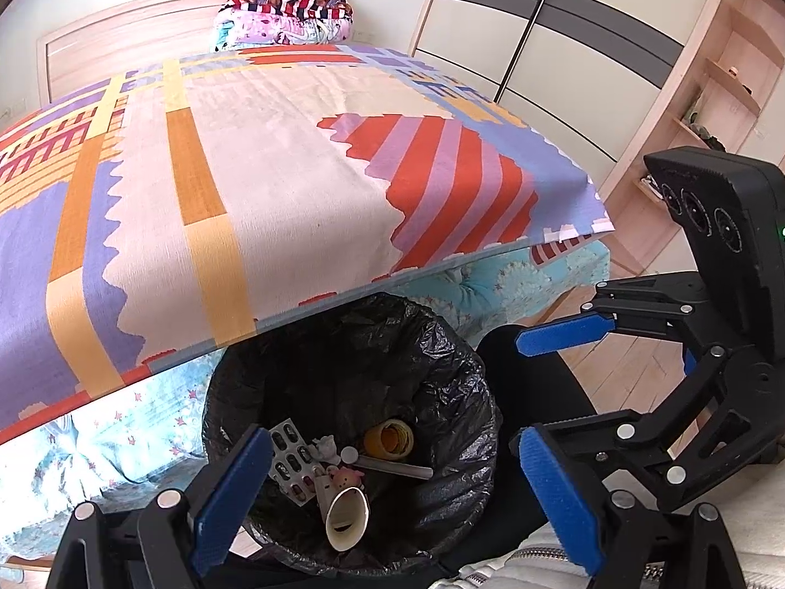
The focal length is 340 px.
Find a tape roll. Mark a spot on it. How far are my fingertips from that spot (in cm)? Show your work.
Where the fingertips would meet: pixel (396, 426), depth ≈ 13.1 cm
Tape roll: pixel (390, 437), depth ≈ 38.3 cm
Forward = object depth - fingertip depth = 38.3 - 13.1 = 25.2 cm
Right of the fingertips ≈ -0.7 cm
Down from the fingertips ≈ 8.1 cm
Straight-line distance = √(forward² + right² + down²) = √(25.2² + (-0.7)² + 8.1²) = 26.5 cm
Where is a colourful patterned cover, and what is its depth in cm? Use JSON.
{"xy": [276, 179], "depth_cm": 18.7}
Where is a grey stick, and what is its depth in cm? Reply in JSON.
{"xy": [396, 466], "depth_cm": 35.5}
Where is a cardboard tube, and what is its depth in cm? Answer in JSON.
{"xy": [347, 516], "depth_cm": 25.3}
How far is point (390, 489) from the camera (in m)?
0.356
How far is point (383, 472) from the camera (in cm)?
36.4
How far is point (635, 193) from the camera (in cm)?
146.7
